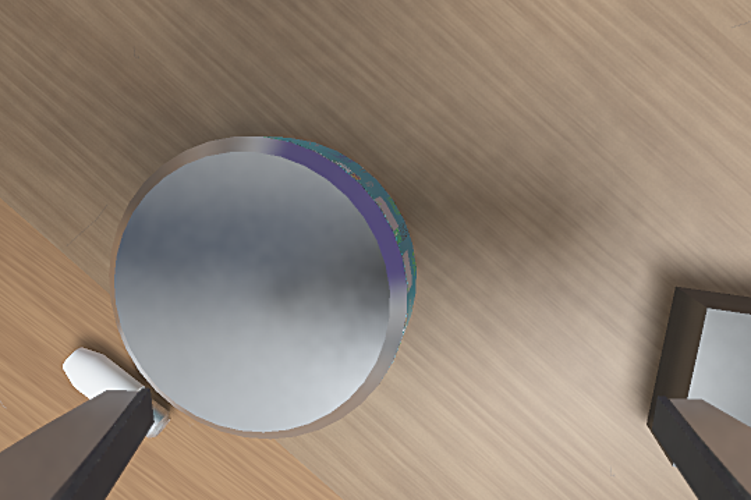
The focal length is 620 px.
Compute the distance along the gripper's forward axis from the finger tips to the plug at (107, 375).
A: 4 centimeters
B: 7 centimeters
B
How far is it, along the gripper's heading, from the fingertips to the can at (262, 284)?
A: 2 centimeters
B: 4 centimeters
B
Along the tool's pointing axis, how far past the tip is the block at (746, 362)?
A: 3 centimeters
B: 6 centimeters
A
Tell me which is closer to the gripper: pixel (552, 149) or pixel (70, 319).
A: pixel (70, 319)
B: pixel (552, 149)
B
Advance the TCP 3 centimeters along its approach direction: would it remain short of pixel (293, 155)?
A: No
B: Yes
B
